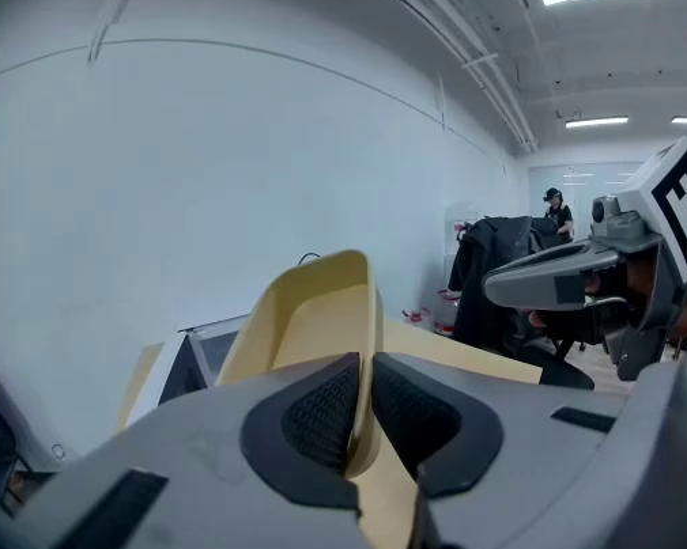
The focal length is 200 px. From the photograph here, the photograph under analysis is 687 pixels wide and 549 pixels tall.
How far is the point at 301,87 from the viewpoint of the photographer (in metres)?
0.811

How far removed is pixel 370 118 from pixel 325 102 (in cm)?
33.4

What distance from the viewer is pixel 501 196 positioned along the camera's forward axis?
2741 mm

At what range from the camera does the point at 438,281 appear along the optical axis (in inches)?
69.86

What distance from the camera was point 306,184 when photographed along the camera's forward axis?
0.948 meters

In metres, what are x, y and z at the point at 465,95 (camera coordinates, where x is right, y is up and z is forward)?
(1.584, 2.325, 1.830)

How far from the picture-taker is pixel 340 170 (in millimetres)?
1038

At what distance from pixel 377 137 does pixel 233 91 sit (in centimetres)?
87.6

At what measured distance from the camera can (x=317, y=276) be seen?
18.1cm

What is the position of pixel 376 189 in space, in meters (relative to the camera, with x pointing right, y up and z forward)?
(0.201, 0.531, 1.200)

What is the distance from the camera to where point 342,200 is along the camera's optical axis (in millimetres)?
1079

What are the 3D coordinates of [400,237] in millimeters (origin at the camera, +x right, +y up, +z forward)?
(401, 261, 1389)

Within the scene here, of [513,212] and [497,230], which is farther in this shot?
[513,212]

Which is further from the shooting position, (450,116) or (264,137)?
(450,116)

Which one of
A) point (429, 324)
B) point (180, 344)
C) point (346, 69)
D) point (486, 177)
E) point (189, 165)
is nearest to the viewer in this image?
point (180, 344)

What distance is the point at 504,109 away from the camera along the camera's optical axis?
175.0cm

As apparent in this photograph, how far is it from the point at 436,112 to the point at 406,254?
1446mm

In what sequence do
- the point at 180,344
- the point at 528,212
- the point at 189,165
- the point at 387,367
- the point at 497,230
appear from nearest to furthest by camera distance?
the point at 387,367 < the point at 180,344 < the point at 189,165 < the point at 497,230 < the point at 528,212

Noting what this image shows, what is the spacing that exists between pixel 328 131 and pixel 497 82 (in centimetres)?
220.5

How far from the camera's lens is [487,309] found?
0.703 m

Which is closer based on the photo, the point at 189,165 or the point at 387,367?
the point at 387,367

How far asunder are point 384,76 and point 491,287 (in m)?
1.740

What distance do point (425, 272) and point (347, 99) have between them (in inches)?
54.56
